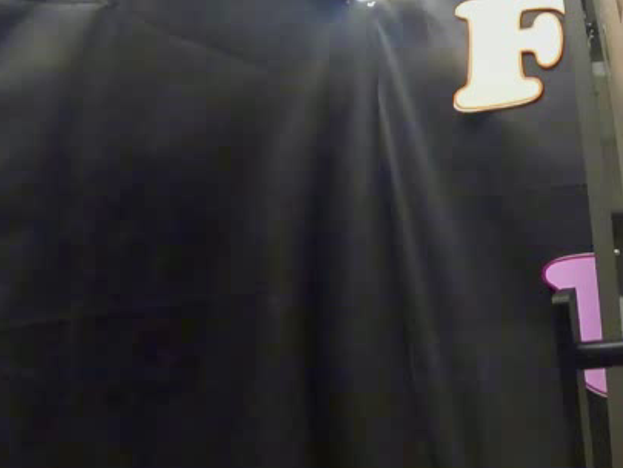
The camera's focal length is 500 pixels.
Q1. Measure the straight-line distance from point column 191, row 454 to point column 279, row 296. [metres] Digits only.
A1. 0.273

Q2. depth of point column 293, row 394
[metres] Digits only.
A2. 0.664

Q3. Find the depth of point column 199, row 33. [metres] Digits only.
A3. 0.651

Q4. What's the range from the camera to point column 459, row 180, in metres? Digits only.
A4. 0.889

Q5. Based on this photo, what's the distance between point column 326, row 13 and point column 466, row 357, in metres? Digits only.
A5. 0.805

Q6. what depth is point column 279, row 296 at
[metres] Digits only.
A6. 0.693

